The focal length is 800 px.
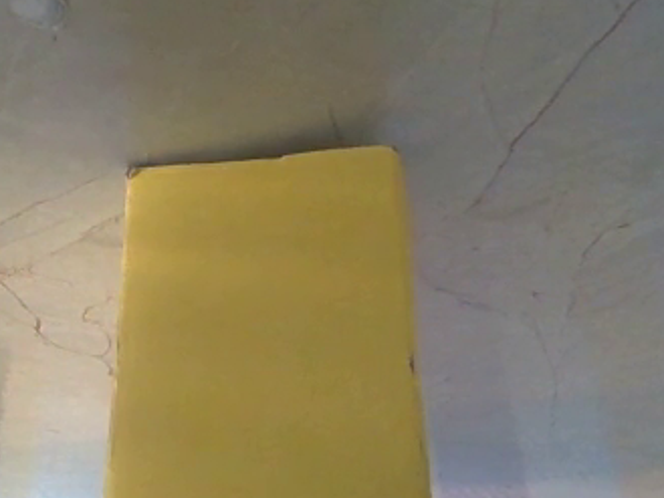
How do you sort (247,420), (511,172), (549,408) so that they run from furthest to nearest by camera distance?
(549,408)
(511,172)
(247,420)

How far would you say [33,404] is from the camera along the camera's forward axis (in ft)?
0.548

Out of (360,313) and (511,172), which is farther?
(511,172)

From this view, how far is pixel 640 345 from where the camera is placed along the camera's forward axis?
176 mm

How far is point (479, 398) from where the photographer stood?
203 millimetres

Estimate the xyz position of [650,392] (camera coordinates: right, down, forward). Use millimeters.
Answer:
(82, 37, 214)

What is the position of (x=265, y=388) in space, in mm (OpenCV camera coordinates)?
(-7, 14, 77)

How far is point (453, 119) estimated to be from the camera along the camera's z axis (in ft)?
0.294

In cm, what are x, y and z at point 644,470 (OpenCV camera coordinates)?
(13.0, 9.3, 34.1)

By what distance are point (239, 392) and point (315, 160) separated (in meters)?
0.027

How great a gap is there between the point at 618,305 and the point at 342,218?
0.282 feet

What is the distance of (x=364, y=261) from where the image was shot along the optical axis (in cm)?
8.2

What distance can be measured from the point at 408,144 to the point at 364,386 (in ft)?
0.100

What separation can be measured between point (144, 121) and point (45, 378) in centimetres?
8.9

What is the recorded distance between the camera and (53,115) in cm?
7.9

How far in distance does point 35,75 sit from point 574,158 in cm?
6.4

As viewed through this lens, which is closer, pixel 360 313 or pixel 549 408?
pixel 360 313

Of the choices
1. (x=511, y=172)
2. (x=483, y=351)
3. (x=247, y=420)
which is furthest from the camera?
(x=483, y=351)

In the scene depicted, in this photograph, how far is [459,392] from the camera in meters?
0.194

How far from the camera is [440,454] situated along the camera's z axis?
0.265m

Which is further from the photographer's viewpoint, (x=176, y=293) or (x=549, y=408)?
(x=549, y=408)

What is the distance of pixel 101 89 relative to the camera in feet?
0.252

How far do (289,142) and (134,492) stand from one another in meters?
0.041
